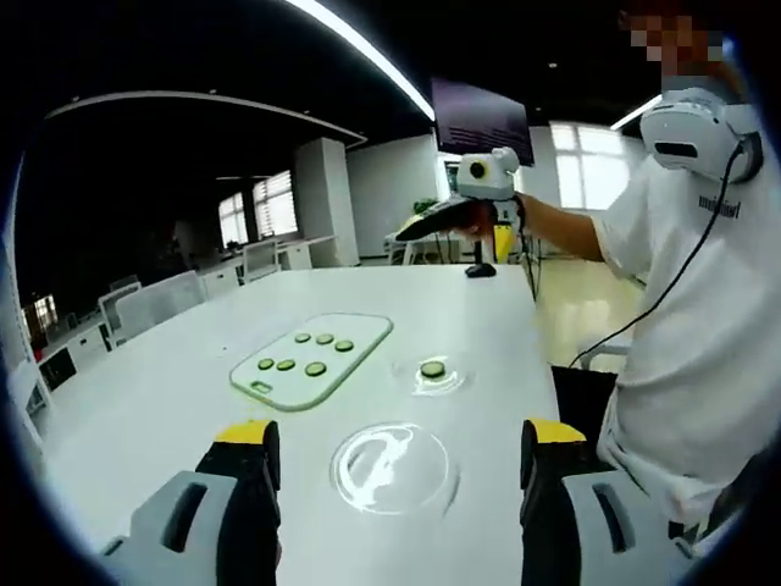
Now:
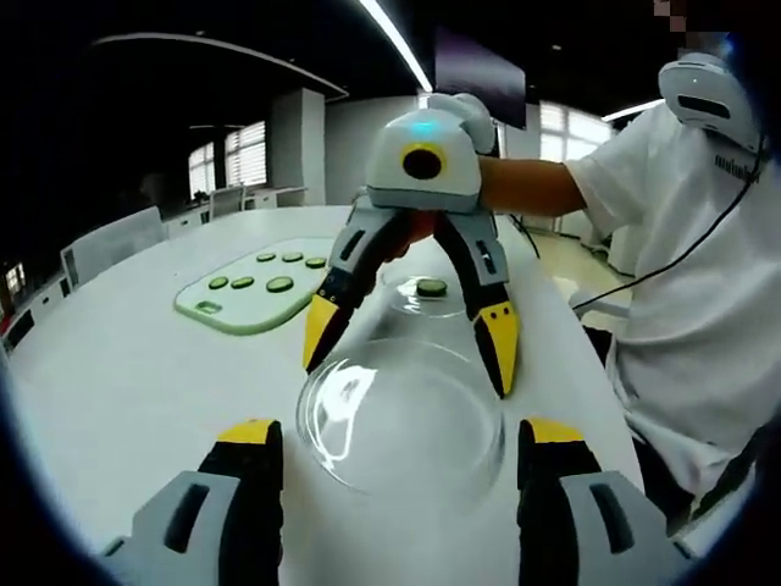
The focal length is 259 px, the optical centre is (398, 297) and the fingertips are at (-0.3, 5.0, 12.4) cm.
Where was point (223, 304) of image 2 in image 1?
[273, 385]
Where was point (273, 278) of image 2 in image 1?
[312, 363]
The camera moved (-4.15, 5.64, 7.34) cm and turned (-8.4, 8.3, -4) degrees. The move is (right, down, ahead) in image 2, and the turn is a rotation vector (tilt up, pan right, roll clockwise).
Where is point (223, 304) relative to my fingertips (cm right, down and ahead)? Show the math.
Match in image 1: (273, 385)
Lens distortion: too large to triangulate
Estimated depth: about 23.2 cm
Right of the camera: about -18.8 cm
Down from the camera: about 0.8 cm
From the fingertips = (right, down, depth) - fingertips = (-18.8, 0.8, 23.2) - (-0.3, 5.0, 12.4) = (-18.5, -4.2, 10.8) cm
If I closed now, would that point be between the fingertips? no
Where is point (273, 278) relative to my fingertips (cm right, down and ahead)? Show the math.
Match in image 1: (312, 363)
Lens distortion: too large to triangulate
Estimated depth: about 27.8 cm
Right of the camera: about -14.6 cm
Down from the camera: about -2.2 cm
From the fingertips = (right, down, depth) - fingertips = (-14.6, -2.2, 27.8) - (-0.3, 5.0, 12.4) = (-14.3, -7.2, 15.4) cm
If I closed now, would that point be between the fingertips? no
